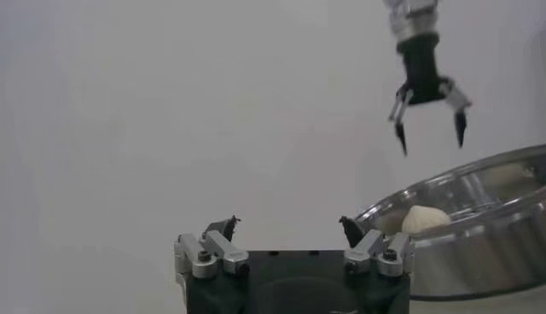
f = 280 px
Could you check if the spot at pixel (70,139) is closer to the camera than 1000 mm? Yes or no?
Yes.
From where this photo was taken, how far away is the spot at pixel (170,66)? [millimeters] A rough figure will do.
642
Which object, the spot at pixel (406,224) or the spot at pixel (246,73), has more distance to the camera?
spot at pixel (246,73)
